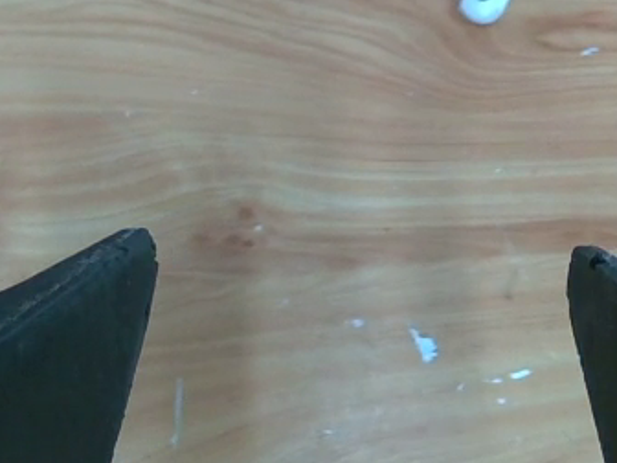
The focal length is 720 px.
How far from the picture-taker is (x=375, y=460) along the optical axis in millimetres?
265

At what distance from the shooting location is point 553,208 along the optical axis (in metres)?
0.301

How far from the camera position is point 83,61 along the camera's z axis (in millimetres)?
263

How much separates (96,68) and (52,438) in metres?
0.181

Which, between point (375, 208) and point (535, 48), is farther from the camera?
point (535, 48)

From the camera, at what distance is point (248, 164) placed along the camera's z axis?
0.272 m

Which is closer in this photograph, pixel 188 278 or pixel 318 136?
pixel 188 278

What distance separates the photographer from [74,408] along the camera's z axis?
0.388 feet

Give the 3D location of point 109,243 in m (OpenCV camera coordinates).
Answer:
(-0.039, 0.002, 0.144)

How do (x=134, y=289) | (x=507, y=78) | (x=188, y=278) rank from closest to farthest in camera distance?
(x=134, y=289), (x=188, y=278), (x=507, y=78)

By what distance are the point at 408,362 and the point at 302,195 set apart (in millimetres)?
75

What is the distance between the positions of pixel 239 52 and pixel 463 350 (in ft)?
0.476

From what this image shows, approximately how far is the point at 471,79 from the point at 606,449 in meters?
0.205

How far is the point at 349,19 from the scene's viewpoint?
29.2 cm

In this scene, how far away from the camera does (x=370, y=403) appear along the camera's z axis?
268 millimetres

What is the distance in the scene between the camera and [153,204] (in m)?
0.261

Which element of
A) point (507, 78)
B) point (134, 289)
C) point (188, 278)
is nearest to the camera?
point (134, 289)

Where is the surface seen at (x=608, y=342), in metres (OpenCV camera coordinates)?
(0.052, 0.019, 0.123)

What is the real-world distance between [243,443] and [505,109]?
17.2 cm

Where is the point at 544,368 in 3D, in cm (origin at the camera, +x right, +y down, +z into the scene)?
(9.5, 5.5, 28.8)

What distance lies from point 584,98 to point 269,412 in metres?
0.194

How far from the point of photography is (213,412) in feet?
0.835

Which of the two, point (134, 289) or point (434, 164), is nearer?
point (134, 289)
